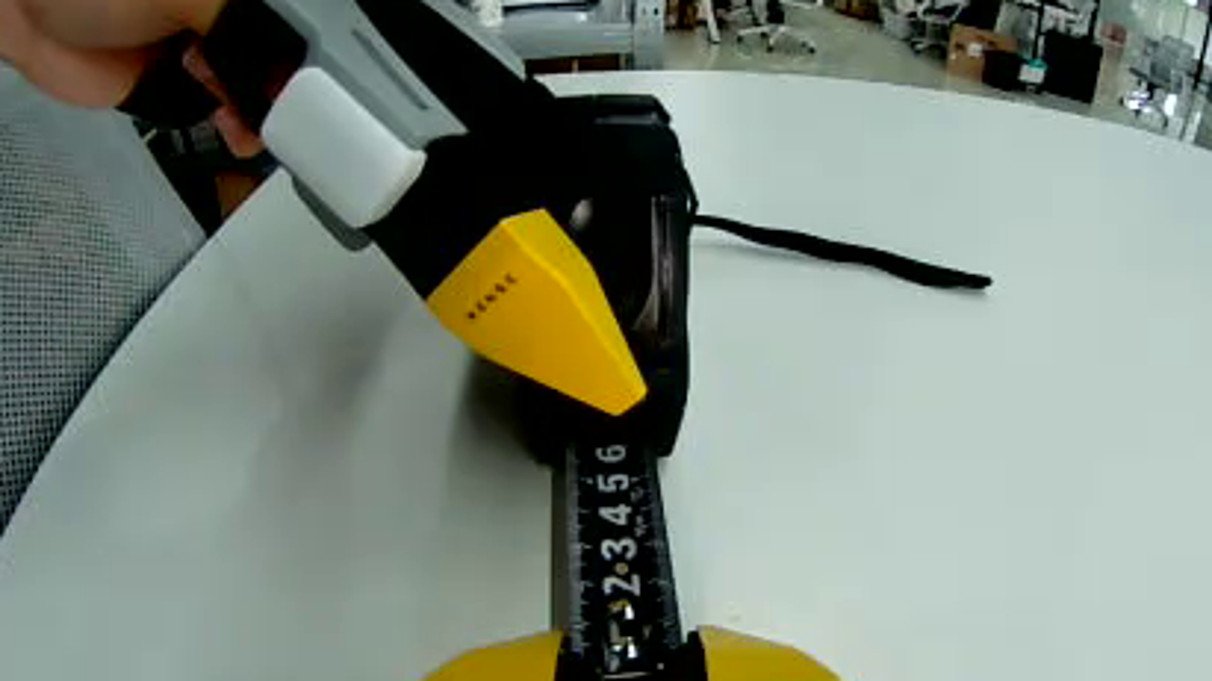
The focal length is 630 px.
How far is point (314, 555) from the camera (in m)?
0.142
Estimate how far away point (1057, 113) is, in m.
0.520
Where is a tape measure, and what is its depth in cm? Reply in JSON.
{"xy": [623, 635], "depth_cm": 11.7}
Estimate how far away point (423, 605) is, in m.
0.134
